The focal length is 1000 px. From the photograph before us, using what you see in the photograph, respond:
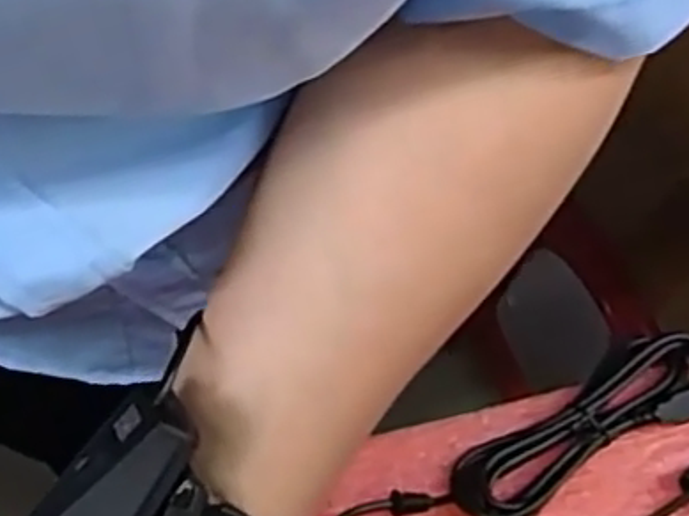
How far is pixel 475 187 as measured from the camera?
0.309m

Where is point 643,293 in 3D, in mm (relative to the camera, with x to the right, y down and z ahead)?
(246, 32, 851)

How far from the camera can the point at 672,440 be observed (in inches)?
19.80

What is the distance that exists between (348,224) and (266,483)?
0.092 metres

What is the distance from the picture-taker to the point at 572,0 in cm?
26.7

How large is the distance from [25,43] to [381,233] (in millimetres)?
147

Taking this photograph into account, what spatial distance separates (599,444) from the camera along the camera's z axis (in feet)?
1.582

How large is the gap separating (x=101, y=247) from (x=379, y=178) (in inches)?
3.41

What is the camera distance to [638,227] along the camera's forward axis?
2.734ft

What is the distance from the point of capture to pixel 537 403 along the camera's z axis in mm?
504

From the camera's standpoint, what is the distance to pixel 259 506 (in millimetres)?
336

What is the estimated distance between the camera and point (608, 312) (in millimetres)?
924

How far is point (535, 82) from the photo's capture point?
29.8 centimetres

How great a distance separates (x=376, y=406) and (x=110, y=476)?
9.3 centimetres

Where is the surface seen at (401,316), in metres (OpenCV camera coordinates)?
(0.018, 0.019, 0.320)

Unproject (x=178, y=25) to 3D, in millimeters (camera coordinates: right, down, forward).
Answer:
(-33, -45, 198)
